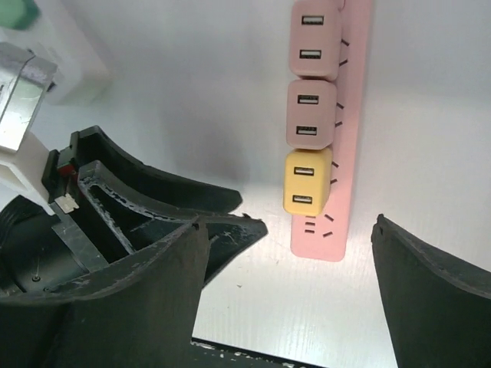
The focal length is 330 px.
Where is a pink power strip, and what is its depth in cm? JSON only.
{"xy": [354, 115], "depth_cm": 23.4}
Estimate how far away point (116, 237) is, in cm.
17.6
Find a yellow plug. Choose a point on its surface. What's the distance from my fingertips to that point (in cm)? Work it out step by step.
Where the fingertips would meet: pixel (290, 221), depth ~ 14.9 cm
Yellow plug: pixel (307, 180), depth ~ 20.4 cm
Forward = object depth - fingertip depth = 20.4 - 14.9 = 5.5 cm
Right of the fingertips ~ 1.0 cm
Down from the fingertips ~ -1.9 cm
Distance = sqrt(forward**2 + right**2 + down**2) = sqrt(5.5**2 + 1.0**2 + (-1.9)**2) = 5.9 cm
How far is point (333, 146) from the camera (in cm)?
23.8
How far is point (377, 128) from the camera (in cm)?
25.9
